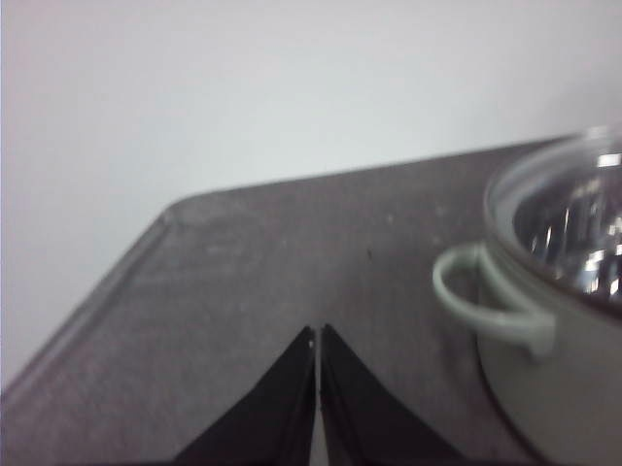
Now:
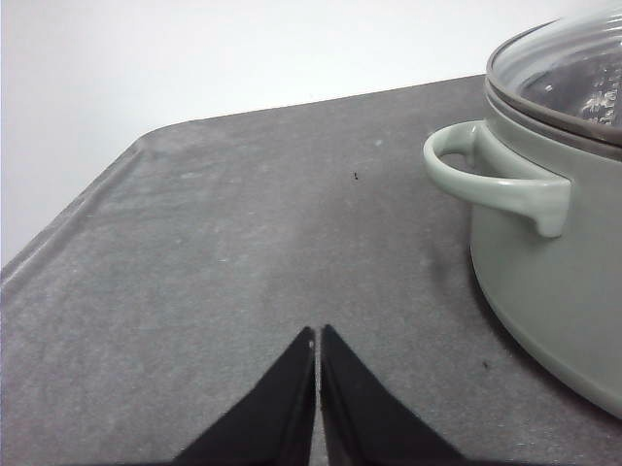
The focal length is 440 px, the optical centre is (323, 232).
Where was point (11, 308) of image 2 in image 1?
[55, 384]
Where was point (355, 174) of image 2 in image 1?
[369, 251]
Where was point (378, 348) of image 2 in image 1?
hidden
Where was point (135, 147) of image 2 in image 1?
[163, 218]
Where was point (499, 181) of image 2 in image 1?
[495, 316]
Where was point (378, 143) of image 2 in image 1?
[389, 219]
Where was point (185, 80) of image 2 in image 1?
[210, 155]
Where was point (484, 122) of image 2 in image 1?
[484, 247]
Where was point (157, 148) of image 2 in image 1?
[184, 219]
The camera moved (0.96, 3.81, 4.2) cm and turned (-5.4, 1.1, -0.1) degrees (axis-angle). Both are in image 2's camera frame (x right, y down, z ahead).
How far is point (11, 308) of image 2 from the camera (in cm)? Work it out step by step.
Match in image 1: (55, 384)
Lens distortion: small
Corrected for the turn = (55, 384) rotated by (5.4, -1.1, 0.1) degrees = (51, 340)
Disparity in x = 51 - 11 = 40 px
Pixels from centre = 51 - 323 = -272 px
Depth = (focal length * move right - pixels from centre * move ahead) / disparity = (440 * 0.96 - (-272) * 4.2) / 40 = (422.4 - (-1142.4)) / 40 = 1564.8 / 40 = 39.1 cm
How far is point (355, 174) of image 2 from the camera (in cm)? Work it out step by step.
Match in image 1: (369, 251)
Lens distortion: small
Corrected for the turn = (369, 251) rotated by (5.4, -1.1, 0.1) degrees = (360, 210)
Disparity in y = 210 - 174 = 36 px
Pixels from centre = 210 - 232 = -22 px
Depth = (focal length * move down - pixels from centre * move ahead) / disparity = (440 * 3.81 - (-22) * 4.2) / 36 = (1676.4 - (-92.4)) / 36 = 1768.8 / 36 = 49.1 cm
